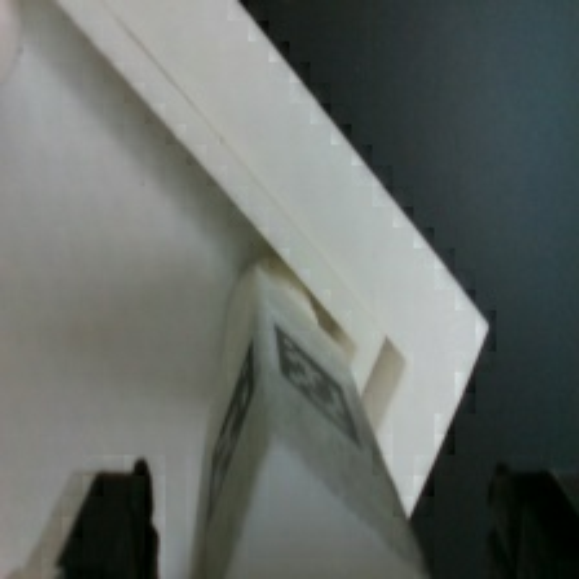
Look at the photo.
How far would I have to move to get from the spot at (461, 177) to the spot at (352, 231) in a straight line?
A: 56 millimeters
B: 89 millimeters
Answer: A
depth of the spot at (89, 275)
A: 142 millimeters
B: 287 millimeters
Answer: A
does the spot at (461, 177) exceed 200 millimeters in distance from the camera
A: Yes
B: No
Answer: B
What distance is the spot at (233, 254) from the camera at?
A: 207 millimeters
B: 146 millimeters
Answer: B
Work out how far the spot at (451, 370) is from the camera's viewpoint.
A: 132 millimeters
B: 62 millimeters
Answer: A
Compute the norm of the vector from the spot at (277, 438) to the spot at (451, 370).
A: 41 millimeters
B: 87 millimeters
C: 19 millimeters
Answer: B
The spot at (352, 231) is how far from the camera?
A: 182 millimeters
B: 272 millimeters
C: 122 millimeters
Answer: C
